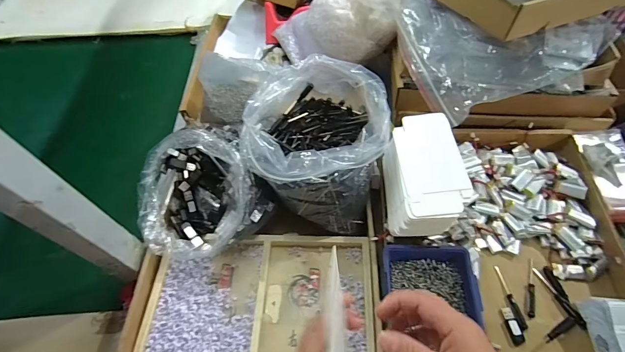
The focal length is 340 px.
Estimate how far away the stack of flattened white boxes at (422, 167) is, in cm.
54.1
